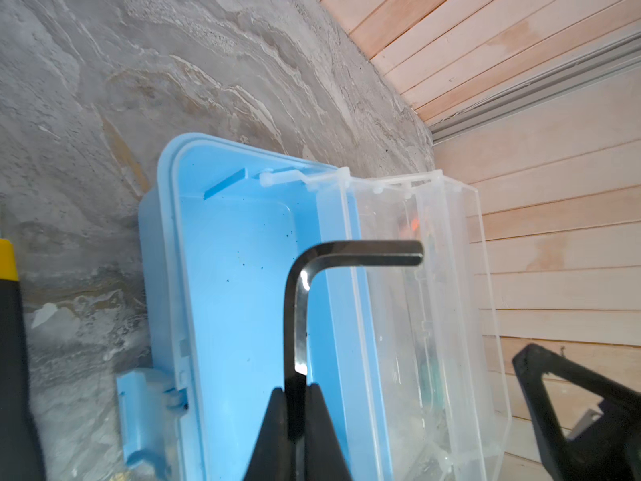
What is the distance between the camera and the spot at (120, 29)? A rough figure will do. It's roughly 17 cm from the lens.
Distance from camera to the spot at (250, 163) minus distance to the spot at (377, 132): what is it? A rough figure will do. My estimate is -28 cm.
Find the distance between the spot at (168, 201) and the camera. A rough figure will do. Roughly 11 cm from the viewpoint.
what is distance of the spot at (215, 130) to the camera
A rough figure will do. 22 cm, roughly.
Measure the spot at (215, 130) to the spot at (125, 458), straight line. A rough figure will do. I'd say 22 cm.
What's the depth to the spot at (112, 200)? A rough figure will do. It's about 16 cm away.
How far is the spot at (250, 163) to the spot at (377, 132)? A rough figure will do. About 33 cm apart.
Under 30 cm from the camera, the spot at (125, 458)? Yes.
